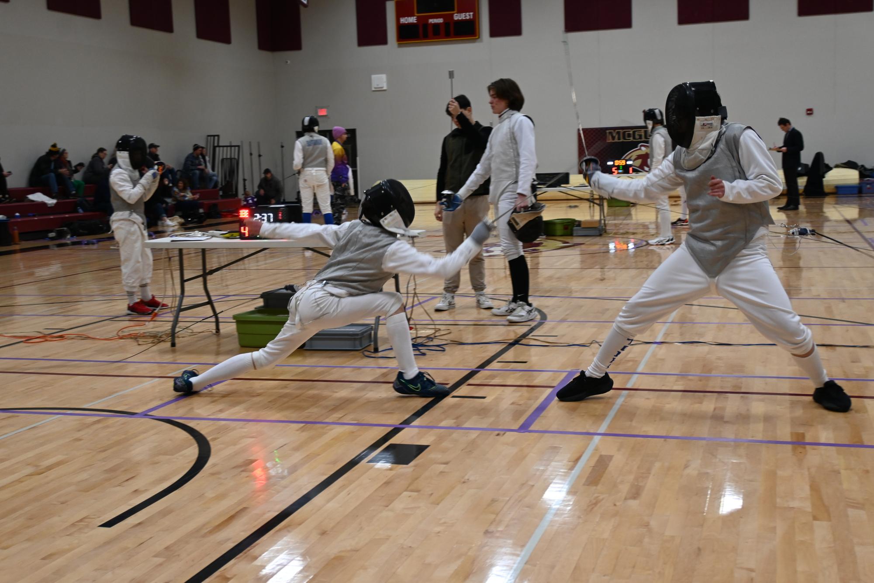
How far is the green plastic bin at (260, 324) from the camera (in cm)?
512.5
